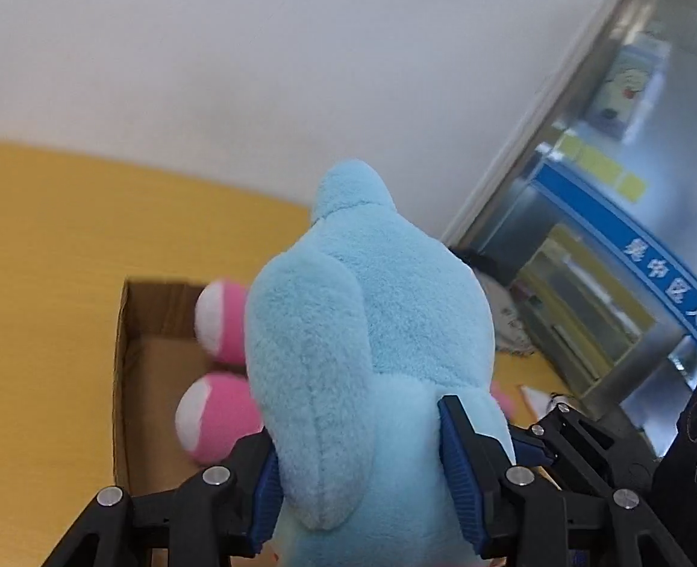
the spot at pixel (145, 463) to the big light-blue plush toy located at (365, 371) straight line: 27.2 cm
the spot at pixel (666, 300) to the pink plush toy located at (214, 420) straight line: 92.6 cm
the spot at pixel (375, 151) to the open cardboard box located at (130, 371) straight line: 72.3 cm
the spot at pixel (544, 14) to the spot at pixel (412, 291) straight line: 104.0 cm
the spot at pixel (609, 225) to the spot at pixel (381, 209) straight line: 91.6 cm
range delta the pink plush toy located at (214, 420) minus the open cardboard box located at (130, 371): -5.6 cm
